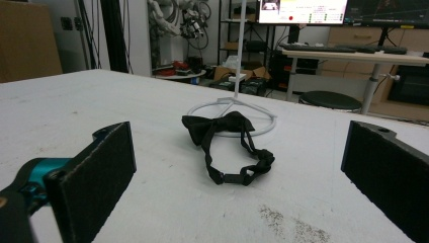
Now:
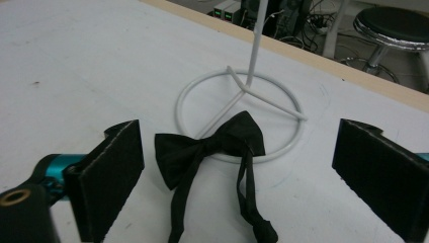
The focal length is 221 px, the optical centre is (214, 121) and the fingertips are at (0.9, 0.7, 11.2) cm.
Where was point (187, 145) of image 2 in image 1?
[205, 121]
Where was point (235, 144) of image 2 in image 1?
[235, 122]
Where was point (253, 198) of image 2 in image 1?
[253, 146]
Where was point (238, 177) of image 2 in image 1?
[240, 139]
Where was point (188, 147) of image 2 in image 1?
[206, 121]
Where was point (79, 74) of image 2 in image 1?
[107, 107]
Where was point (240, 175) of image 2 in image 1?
[241, 137]
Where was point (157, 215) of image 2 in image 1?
[189, 160]
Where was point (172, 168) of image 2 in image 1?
[197, 130]
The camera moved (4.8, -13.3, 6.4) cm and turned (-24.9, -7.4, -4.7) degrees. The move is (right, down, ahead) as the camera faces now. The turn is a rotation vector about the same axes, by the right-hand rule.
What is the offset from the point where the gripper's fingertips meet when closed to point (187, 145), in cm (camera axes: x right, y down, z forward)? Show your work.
Match in image 1: (205, 121)
Lens distortion: small
Corrected for the turn = (205, 121) rotated by (24.9, 7.4, 4.7) degrees = (239, 19)
Shift in y = 19 - 145 = -126 px
Pixels from centre = 19 - 121 = -102 px
Depth = (focal length · move down - pixels from centre · move ahead) / shift = (221 · (-13.3) - (-102) · 6.4) / (-126) = (-2939.3 - (-652.8)) / (-126) = -2286.5 / (-126) = 18.1 cm
Right of the camera = (x - centre x) · depth / focal length = (187 - 214) · 18.1 / 221 = -2.2 cm
Down from the camera = (y - centre y) · depth / focal length = (145 - 121) · 18.1 / 221 = 2.0 cm
From the fingertips = (right, down, depth) - fingertips = (-2.2, 2.0, 18.1) - (0.9, 0.7, 11.2) = (-3.1, 1.3, 6.9) cm
Is that point where the fingertips would close? no
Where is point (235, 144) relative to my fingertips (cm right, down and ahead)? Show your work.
Match in image 1: (235, 122)
Lens distortion: small
Corrected for the turn = (235, 122) rotated by (24.9, 7.4, 4.7) degrees = (273, 22)
Shift in y = 22 - 144 = -122 px
Pixels from centre = 22 - 121 = -99 px
Depth = (focal length · move down - pixels from centre · move ahead) / shift = (221 · (-13.3) - (-99) · 6.4) / (-122) = (-2939.3 - (-633.6)) / (-122) = -2305.7 / (-122) = 18.9 cm
Right of the camera = (x - centre x) · depth / focal length = (235 - 214) · 18.9 / 221 = 1.8 cm
Down from the camera = (y - centre y) · depth / focal length = (144 - 121) · 18.9 / 221 = 2.0 cm
From the fingertips = (right, down, depth) - fingertips = (1.8, 2.0, 18.9) - (0.9, 0.7, 11.2) = (0.9, 1.3, 7.7) cm
Is that point where the fingertips would close? no
